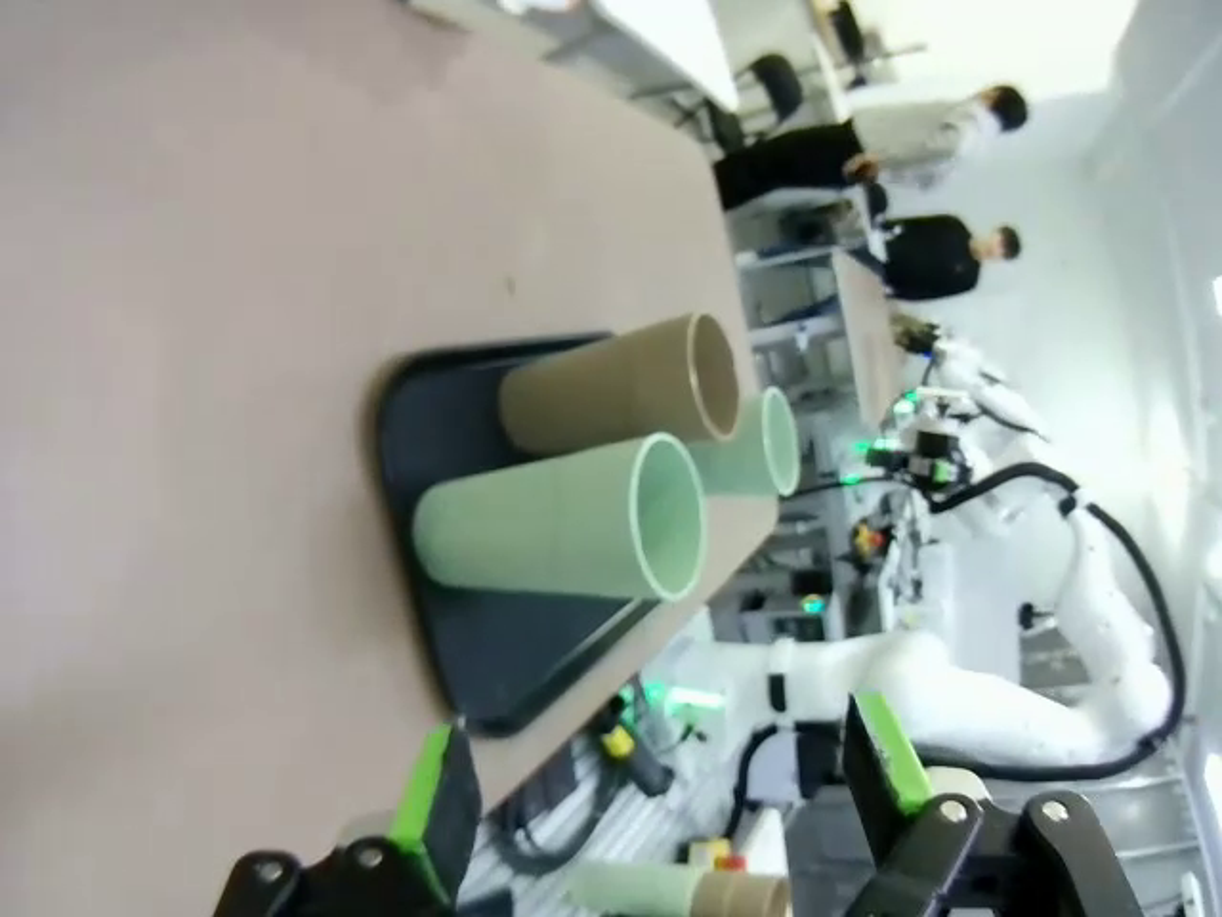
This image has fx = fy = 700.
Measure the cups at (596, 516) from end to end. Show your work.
Real size ≈ 17.3 cm
Endpoints: (415, 516), (705, 516)
Apparent size = 705 - 415 = 290 px
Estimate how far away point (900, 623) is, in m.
2.287
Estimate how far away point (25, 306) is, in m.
0.221
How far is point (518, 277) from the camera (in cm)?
54.1
